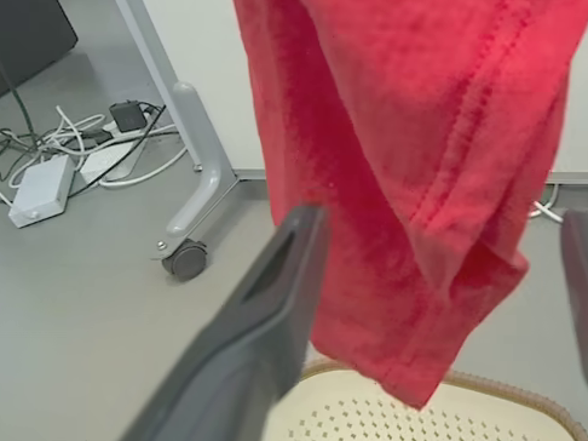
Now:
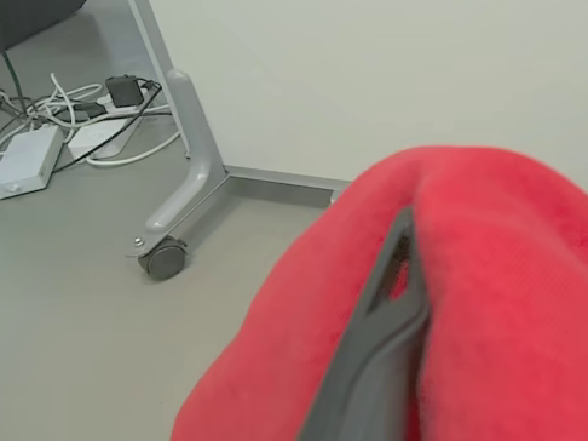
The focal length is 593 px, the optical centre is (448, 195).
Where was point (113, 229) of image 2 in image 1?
[132, 241]
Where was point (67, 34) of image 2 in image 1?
[63, 73]
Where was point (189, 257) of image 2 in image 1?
[209, 257]
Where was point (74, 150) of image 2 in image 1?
[86, 175]
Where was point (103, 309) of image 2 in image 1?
[133, 312]
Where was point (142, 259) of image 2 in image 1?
[165, 261]
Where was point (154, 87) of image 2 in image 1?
[156, 110]
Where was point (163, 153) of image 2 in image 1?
[172, 169]
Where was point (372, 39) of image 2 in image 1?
hidden
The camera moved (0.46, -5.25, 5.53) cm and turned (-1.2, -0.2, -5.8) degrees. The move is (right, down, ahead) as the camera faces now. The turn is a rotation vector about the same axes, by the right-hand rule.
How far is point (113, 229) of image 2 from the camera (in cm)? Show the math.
In image 1: (132, 241)
Lens distortion: small
With the camera's turn undone = (132, 241) rotated by (1.2, 0.2, 5.8) degrees = (133, 197)
Disparity in y = 197 - 229 = -32 px
Pixels from centre = 197 - 195 = 2 px
Depth = (focal length * move down - pixels from centre * move ahead) / disparity = (593 * (-5.25) - 2 * 5.53) / (-32) = (-3113.25 - 11.06) / (-32) = -3124.31 / (-32) = 97.6 cm
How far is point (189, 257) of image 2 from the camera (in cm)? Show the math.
In image 1: (209, 257)
Lens distortion: small
With the camera's turn undone = (209, 257) rotated by (1.2, 0.2, 5.8) degrees = (207, 220)
Disparity in y = 220 - 257 = -37 px
Pixels from centre = 220 - 195 = 25 px
Depth = (focal length * move down - pixels from centre * move ahead) / disparity = (593 * (-5.25) - 25 * 5.53) / (-37) = (-3113.25 - 138.25) / (-37) = -3251.5 / (-37) = 87.9 cm
